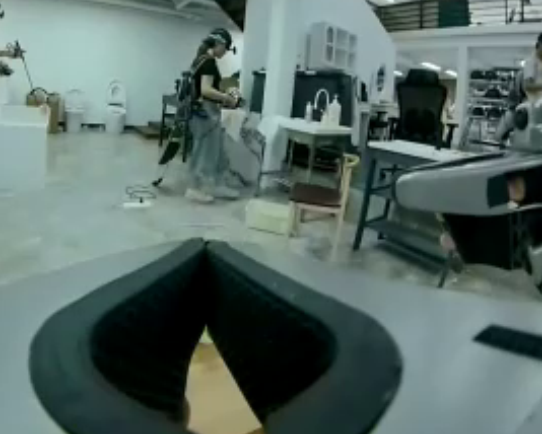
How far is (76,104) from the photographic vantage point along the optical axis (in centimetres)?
445.6

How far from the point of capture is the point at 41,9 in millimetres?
3341

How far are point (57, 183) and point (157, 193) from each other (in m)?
0.946

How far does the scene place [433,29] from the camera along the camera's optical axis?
20.505 feet

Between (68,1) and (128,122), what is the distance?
102.12 inches

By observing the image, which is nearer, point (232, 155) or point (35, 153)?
point (35, 153)

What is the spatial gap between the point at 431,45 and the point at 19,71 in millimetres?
8911

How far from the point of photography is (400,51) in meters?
6.894

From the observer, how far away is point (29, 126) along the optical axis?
6.337ft

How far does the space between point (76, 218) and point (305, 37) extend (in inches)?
147.81

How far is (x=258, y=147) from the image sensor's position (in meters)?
3.252

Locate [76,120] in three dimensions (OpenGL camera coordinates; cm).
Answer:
(-337.7, 148.1, -447.1)

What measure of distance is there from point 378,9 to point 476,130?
3.763 metres

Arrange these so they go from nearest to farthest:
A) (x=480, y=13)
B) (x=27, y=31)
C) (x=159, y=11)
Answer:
(x=27, y=31) → (x=159, y=11) → (x=480, y=13)

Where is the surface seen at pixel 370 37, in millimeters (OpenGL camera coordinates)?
(2003, 3135, -5023)

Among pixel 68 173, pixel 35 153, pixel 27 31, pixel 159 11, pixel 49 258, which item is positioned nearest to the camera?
pixel 49 258

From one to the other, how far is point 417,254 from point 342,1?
417.2cm

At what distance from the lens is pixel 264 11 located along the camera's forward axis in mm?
3287

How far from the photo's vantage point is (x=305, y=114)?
2.907 metres

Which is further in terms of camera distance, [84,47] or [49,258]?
[84,47]

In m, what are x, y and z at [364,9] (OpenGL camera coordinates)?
(1.902, 3.577, -4.720)

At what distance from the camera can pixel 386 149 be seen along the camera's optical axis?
199.1 cm

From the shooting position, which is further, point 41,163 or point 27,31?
point 27,31
